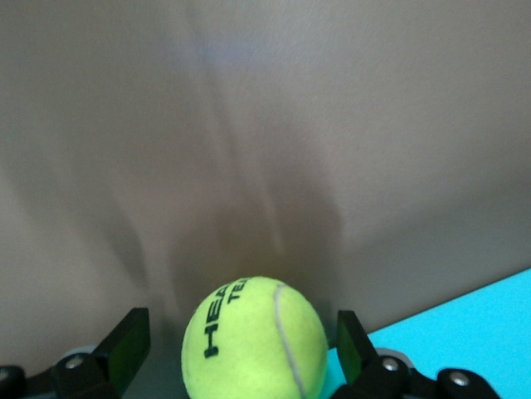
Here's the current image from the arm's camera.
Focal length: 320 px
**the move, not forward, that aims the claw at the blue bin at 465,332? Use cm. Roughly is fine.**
11 cm to the right and 1 cm down to line up with the blue bin at 465,332.

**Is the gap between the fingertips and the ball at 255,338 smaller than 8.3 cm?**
Yes

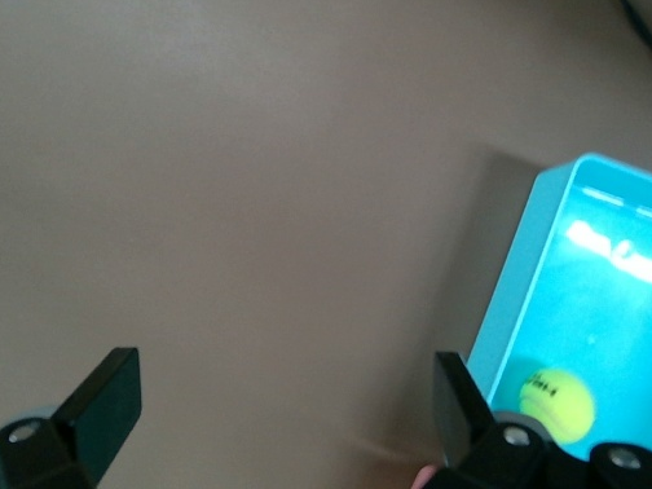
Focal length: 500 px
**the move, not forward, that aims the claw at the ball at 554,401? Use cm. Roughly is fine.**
23 cm to the right and 18 cm down to line up with the ball at 554,401.

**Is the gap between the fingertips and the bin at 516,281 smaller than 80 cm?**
Yes

